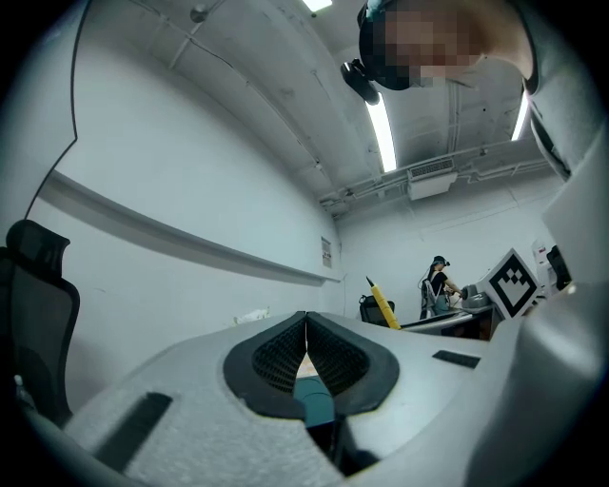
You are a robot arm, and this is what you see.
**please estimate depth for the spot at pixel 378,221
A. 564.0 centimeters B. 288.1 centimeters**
B

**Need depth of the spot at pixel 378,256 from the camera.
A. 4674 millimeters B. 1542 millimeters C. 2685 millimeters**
C

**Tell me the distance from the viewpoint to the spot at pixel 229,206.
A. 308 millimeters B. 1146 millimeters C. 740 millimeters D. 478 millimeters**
B

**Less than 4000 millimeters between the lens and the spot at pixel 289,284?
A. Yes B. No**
A

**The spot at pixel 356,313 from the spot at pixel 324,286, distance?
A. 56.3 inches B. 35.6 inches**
B

